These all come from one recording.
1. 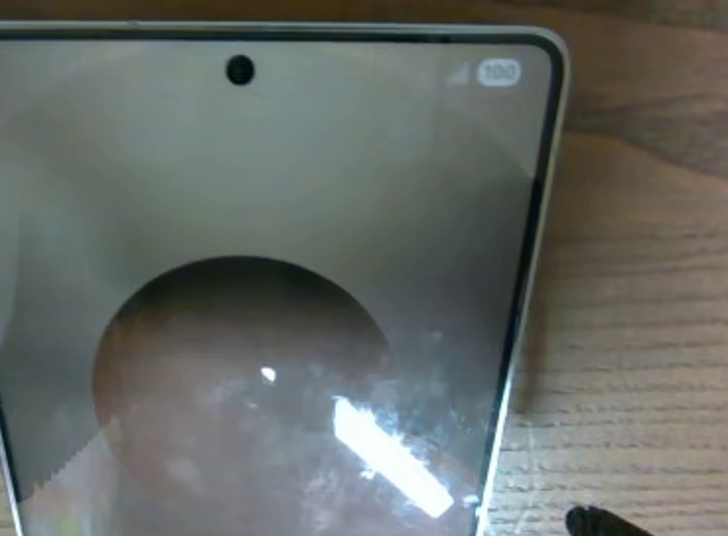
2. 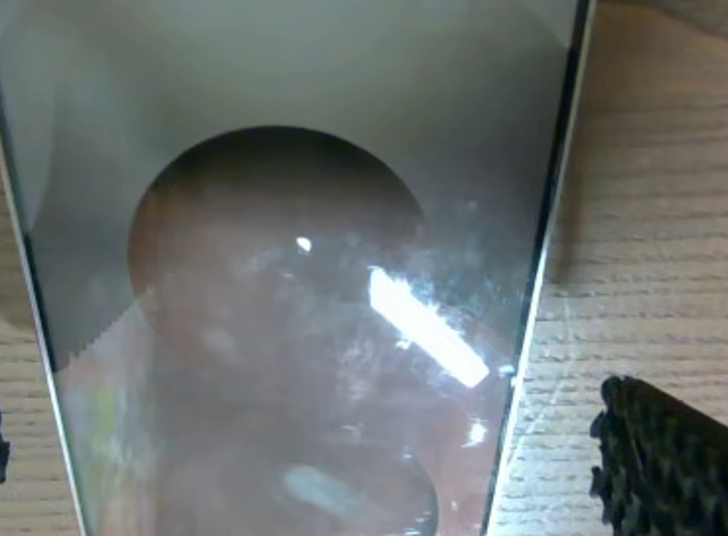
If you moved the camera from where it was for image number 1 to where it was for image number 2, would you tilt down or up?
down

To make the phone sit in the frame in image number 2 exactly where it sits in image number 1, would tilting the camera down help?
no

